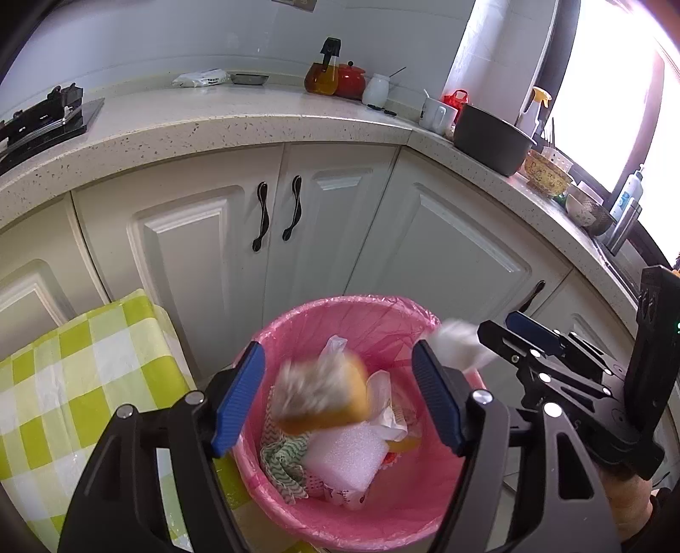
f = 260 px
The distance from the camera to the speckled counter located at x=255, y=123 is 0.25 metres.
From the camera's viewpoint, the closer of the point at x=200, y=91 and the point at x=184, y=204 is the point at x=184, y=204.
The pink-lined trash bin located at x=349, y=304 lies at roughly 0.27 metres from the camera.
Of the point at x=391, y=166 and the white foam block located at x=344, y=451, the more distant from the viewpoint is the point at x=391, y=166.
